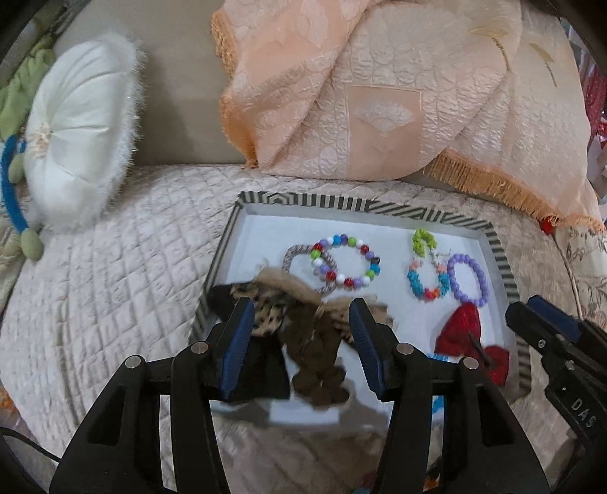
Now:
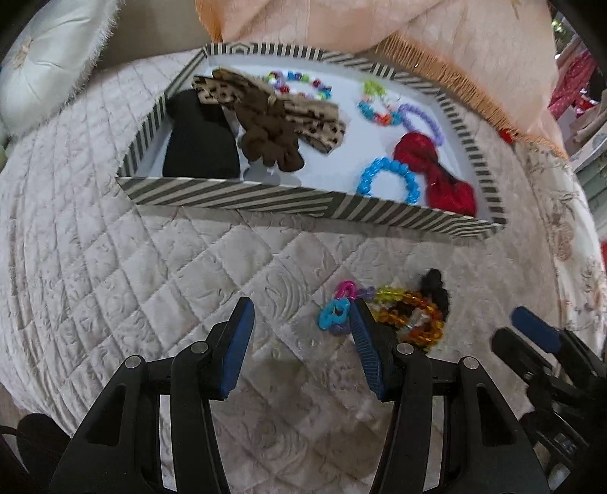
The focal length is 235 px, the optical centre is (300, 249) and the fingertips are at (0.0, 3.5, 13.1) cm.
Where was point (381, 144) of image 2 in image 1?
[425, 333]
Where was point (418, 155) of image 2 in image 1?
[459, 342]
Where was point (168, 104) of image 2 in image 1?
[208, 300]
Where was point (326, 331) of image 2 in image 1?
out of view
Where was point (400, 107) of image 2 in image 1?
[449, 263]
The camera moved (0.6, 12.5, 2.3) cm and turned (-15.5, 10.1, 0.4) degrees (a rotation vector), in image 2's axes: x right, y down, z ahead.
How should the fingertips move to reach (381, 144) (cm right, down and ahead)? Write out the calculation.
In image 1: (425, 333)
Lens distortion: too large to triangulate
Depth by eye ≈ 20.5 cm
Right of the camera ≈ 8.0 cm
Down from the camera ≈ -10.3 cm
From the fingertips = (right, down, depth) - fingertips = (8.0, -10.3, 20.5) - (0.0, 3.5, 13.1) = (8.0, -13.8, 7.4) cm
Between the fingers? no
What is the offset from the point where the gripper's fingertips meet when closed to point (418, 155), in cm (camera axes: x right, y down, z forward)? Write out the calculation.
In image 1: (459, 342)
Lens distortion: too large to triangulate
Depth by eye ≈ 19.1 cm
Right of the camera ≈ 11.3 cm
Down from the camera ≈ -9.0 cm
From the fingertips = (right, down, depth) - fingertips = (11.3, -9.0, 19.1) - (0.0, 3.5, 13.1) = (11.3, -12.5, 6.0) cm
Between the fingers? no
